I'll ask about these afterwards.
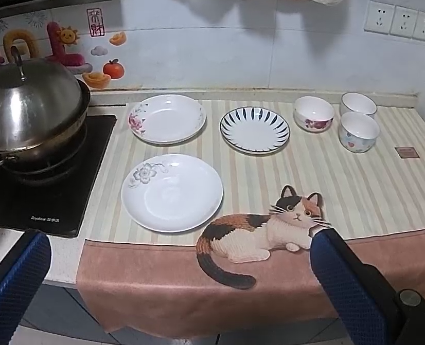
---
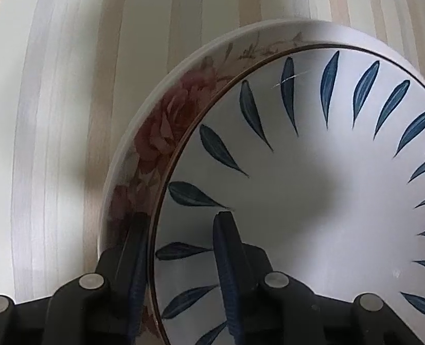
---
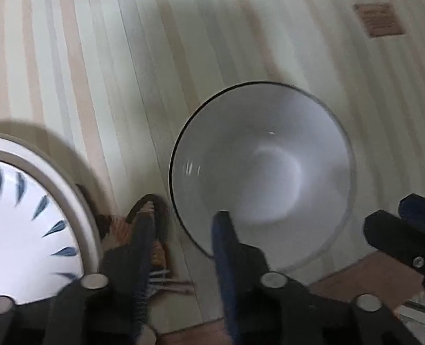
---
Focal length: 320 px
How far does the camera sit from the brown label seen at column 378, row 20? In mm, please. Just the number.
318
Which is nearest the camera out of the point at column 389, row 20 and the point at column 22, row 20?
point at column 22, row 20
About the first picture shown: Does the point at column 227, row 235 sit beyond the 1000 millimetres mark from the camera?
No.
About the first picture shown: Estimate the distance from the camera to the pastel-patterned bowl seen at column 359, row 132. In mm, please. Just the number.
731
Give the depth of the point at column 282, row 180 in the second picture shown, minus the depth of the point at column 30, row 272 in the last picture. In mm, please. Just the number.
-76
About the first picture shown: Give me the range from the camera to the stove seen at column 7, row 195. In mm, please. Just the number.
628
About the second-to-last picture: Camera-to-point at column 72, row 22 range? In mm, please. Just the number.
145
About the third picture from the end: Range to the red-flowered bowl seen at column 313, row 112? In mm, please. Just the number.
793
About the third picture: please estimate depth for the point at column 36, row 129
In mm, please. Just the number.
243
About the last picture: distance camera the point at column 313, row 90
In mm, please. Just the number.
292
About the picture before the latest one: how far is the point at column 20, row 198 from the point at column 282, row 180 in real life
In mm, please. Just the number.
131
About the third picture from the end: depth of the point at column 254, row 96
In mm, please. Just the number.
889
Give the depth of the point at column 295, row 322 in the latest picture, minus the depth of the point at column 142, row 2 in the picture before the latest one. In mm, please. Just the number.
-94
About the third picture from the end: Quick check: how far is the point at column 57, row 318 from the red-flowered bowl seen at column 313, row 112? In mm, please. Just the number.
952
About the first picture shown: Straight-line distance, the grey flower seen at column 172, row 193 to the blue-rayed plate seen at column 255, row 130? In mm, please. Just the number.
293
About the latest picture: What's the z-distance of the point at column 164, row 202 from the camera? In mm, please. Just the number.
261
